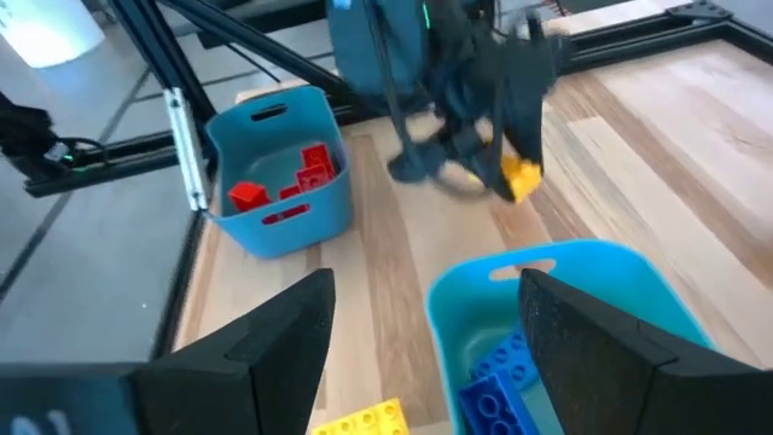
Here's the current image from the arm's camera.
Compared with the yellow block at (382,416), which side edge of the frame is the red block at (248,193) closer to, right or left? left
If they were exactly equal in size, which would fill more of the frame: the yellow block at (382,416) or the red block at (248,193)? the yellow block
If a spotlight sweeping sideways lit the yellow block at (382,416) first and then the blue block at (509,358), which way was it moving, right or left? right
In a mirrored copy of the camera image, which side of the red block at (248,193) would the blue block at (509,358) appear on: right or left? left
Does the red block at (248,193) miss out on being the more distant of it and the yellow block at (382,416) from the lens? no
